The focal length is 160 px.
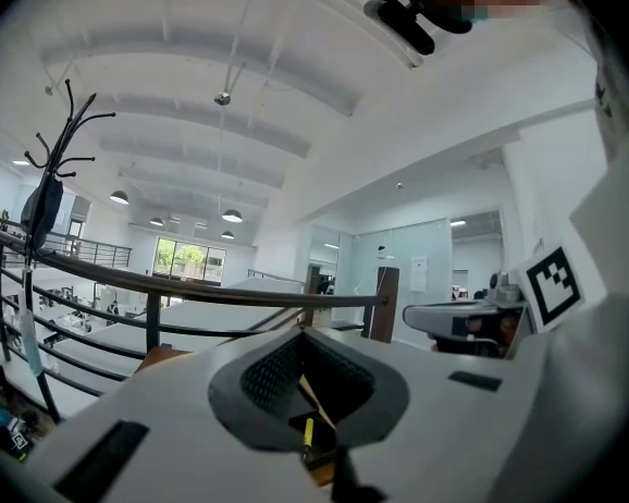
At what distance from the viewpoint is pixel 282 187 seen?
5022 mm

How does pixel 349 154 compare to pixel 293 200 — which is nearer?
pixel 349 154

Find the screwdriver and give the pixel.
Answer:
(306,436)

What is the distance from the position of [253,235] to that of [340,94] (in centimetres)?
620.0

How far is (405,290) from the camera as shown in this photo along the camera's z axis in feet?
10.79

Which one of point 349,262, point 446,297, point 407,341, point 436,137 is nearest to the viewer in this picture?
point 436,137

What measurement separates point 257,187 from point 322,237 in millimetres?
2809

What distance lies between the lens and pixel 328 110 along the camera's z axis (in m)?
2.42

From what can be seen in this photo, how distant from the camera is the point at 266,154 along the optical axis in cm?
373.5

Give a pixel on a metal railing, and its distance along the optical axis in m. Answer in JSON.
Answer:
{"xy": [171, 292], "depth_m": 0.618}

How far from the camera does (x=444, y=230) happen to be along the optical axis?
2753 mm

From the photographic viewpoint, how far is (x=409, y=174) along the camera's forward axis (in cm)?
148.0

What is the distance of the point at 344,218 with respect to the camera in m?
4.77

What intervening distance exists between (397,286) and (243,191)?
572.0 centimetres

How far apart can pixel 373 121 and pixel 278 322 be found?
3.28 meters

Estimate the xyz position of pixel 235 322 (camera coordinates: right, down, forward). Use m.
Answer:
(-1.150, 1.073, 2.173)

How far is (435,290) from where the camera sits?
2.72 meters

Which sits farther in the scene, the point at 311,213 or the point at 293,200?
the point at 293,200

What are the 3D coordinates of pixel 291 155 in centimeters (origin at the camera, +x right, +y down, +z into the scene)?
(-57.1, -246.9, 377.5)
